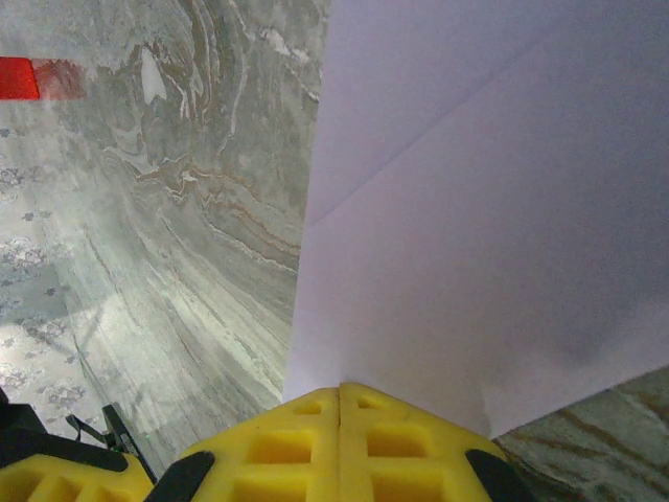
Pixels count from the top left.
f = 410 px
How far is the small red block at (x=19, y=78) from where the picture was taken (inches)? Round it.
approximately 12 inches
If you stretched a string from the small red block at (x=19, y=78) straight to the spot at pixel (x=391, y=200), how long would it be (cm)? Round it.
approximately 36 centimetres
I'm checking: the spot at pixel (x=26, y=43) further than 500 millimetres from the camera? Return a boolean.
false
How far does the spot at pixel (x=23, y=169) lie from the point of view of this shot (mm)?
approximately 558 millimetres
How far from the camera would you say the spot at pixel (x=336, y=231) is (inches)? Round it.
approximately 3 inches
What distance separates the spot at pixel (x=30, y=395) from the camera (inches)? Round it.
approximately 24 inches
